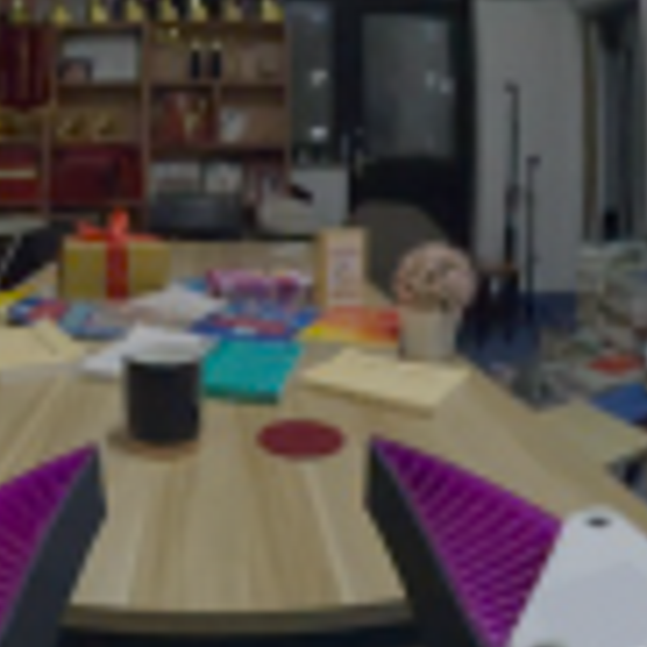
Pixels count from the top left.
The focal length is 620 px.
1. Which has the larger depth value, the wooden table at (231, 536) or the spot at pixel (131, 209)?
The spot at pixel (131, 209)
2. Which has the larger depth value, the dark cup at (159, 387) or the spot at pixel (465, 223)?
The spot at pixel (465, 223)
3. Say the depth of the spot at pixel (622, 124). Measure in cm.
396 centimeters
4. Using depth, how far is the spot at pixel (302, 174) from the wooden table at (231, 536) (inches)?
141 inches
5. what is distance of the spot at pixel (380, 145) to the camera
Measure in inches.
158 inches
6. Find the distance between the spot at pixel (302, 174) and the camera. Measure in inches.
152 inches
